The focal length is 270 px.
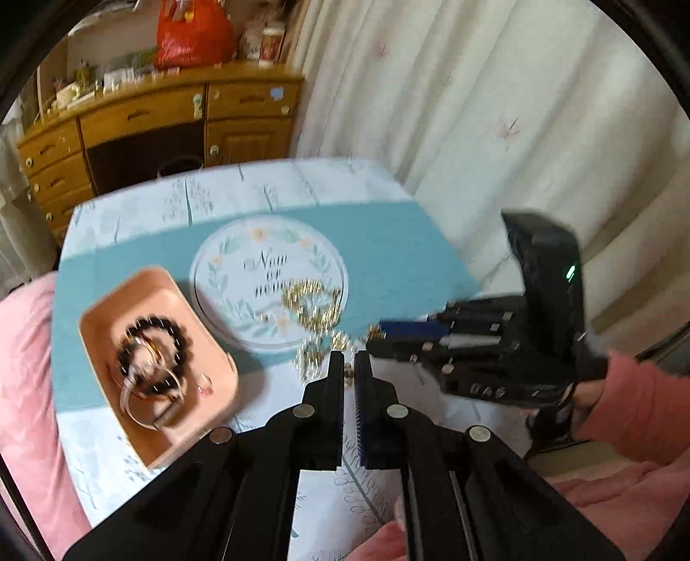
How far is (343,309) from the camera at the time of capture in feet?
1.08

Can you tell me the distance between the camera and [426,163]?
19.20 inches

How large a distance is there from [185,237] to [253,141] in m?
0.76

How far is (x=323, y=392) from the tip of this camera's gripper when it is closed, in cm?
3.8

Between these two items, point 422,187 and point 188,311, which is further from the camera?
point 422,187

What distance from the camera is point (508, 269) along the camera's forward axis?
0.39 metres

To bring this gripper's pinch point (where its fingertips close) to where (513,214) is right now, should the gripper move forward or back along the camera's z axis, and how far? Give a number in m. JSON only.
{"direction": "forward", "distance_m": 0.020}

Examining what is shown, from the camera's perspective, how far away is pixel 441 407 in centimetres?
29.2

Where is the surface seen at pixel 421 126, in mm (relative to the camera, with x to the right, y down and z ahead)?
(170, -364, 482)

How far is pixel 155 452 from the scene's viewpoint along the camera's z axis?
0.17m

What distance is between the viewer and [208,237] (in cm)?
32.8

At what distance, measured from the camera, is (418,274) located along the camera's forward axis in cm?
40.0

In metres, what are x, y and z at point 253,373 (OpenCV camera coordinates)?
(-0.094, 0.084, 0.257)

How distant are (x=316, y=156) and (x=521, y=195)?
0.67 metres

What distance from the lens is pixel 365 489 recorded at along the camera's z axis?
220 millimetres

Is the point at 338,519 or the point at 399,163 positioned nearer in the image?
the point at 338,519

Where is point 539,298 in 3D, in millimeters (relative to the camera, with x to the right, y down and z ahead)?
(114, 4, 124)

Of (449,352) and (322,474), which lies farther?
(322,474)

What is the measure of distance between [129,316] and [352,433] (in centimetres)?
28.8

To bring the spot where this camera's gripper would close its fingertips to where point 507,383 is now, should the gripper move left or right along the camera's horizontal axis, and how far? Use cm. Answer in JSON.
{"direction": "right", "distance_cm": 9.1}

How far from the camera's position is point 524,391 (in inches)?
4.51

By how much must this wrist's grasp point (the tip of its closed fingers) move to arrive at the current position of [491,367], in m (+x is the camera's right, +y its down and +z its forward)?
(0.090, 0.010, 0.008)

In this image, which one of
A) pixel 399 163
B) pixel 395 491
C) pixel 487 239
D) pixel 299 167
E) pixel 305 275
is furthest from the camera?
pixel 399 163

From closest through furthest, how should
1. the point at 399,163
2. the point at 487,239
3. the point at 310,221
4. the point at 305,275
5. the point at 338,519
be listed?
1. the point at 338,519
2. the point at 305,275
3. the point at 310,221
4. the point at 487,239
5. the point at 399,163

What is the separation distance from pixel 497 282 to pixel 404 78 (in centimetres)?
48.8

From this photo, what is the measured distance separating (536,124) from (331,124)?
558mm

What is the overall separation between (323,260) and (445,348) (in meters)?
0.23
